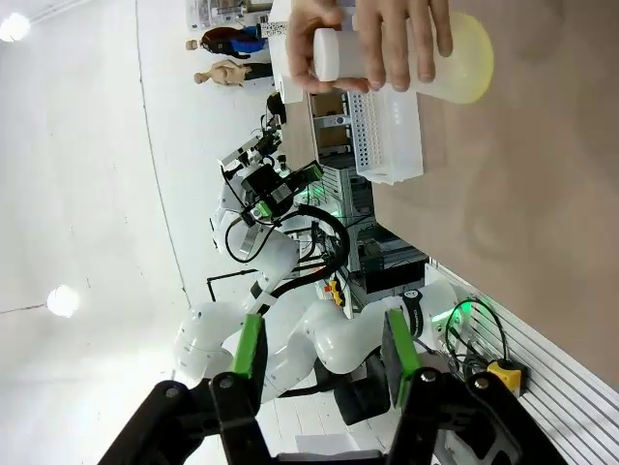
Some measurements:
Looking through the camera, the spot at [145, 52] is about 136 in away.
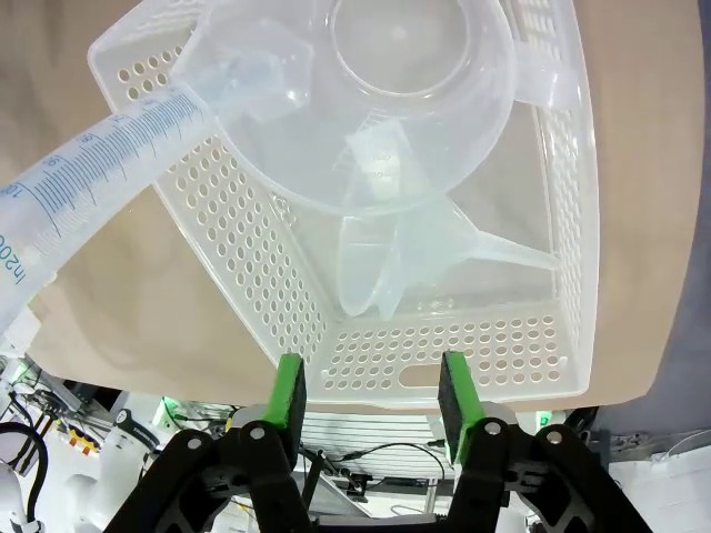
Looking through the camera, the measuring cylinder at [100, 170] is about 4 in away.
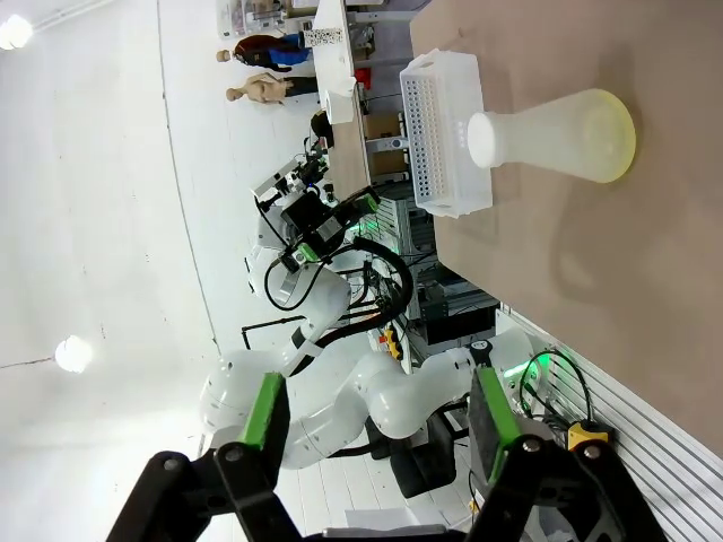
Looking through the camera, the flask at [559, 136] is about 16 in away.
